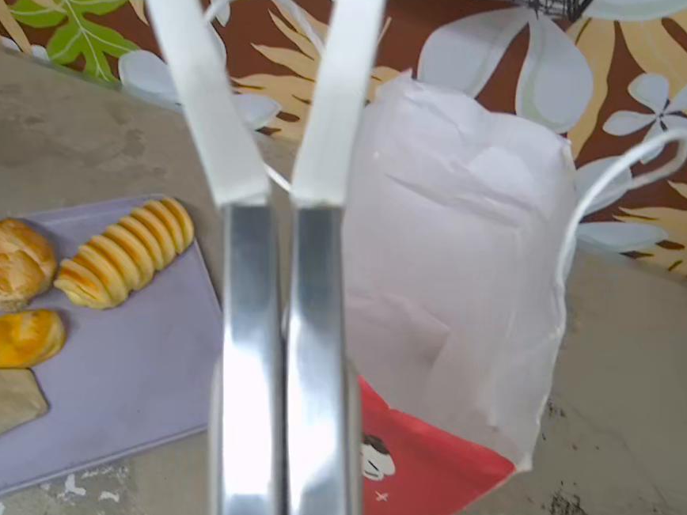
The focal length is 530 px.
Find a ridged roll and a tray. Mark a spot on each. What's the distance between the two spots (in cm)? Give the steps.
Ridged roll: pixel (138, 247), depth: about 51.5 cm
Tray: pixel (133, 369), depth: about 48.8 cm
Difference across the image: about 10.7 cm
Depth difference = 51.5 - 48.8 = 2.7 cm
Straight-line distance = sqrt(difference across the image^2 + depth difference^2) = sqrt(10.7^2 + 2.7^2) = 11.0 cm
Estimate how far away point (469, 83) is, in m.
0.594
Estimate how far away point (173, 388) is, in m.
0.483
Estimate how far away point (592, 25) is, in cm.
51.8
